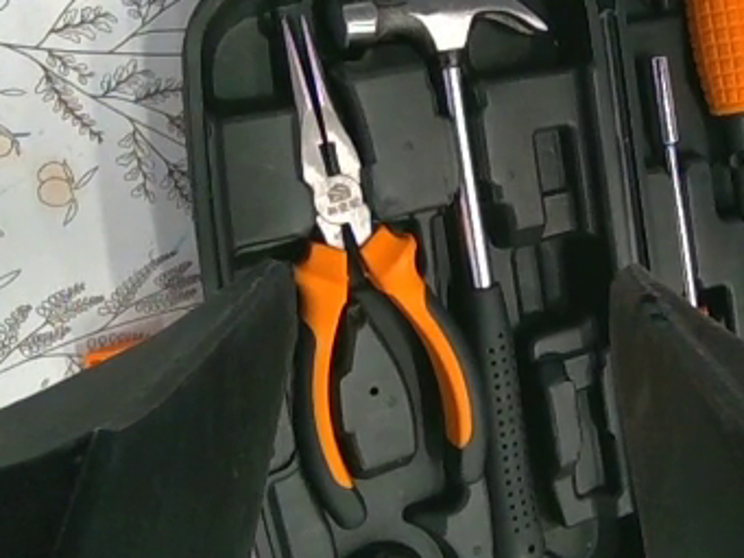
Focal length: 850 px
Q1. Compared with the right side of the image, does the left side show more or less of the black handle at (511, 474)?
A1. Less.

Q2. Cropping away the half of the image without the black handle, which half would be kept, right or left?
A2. Right.

